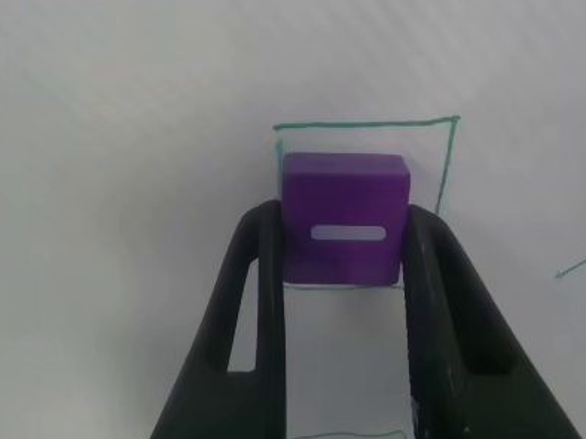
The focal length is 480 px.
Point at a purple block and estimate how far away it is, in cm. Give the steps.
Pixel: (344, 186)
Endpoints: (343, 282), (346, 153)
Span in pixels = sqrt((346 - 343)^2 + (282 - 153)^2) = 129 px
Physical span: about 3.2 cm
Depth = focal length * physical span / span in pixels = 480 * 3.2 / 129 = 11.9 cm
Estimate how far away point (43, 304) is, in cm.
14.7
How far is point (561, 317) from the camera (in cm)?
14.8
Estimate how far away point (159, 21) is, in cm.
11.2
